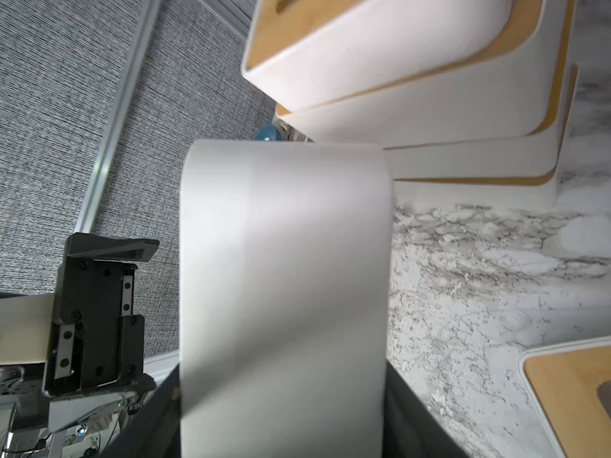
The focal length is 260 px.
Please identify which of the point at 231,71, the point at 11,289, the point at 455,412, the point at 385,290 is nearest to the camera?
the point at 385,290

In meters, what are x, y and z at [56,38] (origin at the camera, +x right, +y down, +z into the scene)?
(-0.537, -0.383, 0.498)

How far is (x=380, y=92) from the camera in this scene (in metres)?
0.196

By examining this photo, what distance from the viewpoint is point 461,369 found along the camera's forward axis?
366 millimetres

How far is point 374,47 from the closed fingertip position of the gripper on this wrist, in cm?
17.3

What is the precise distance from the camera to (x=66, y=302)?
7.59 inches

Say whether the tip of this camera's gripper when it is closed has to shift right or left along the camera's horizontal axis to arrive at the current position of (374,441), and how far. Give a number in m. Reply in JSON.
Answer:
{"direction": "right", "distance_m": 0.028}

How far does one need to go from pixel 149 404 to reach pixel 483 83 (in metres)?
0.225

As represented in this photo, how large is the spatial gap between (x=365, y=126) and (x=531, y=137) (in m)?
0.127

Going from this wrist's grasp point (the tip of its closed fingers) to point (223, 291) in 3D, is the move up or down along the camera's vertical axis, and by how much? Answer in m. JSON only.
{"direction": "up", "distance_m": 0.032}

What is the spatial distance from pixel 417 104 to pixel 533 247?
0.879 feet

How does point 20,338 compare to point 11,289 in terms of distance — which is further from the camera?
point 11,289

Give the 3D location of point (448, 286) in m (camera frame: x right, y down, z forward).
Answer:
(0.208, 0.078, 0.397)

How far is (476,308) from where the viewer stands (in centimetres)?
36.9

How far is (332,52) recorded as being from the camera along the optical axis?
17.0 centimetres

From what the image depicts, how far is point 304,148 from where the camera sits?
0.076 meters

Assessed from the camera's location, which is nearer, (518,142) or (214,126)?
(518,142)

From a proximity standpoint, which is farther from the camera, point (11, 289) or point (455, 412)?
point (11, 289)

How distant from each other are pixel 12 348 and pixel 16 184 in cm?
55.9

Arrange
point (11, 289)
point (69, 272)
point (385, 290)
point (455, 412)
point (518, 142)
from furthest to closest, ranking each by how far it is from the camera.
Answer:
point (11, 289) → point (455, 412) → point (518, 142) → point (69, 272) → point (385, 290)

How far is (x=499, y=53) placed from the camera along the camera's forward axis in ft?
0.484

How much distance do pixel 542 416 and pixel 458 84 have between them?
11.78 inches

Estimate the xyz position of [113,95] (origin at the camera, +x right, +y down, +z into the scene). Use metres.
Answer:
(-0.471, -0.303, 0.581)

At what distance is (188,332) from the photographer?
0.072 metres

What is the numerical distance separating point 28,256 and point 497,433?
90.7 centimetres

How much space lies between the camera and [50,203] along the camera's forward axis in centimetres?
54.7

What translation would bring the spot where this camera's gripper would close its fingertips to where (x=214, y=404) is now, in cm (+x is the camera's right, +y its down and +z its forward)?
(-2.0, -0.1, -2.3)
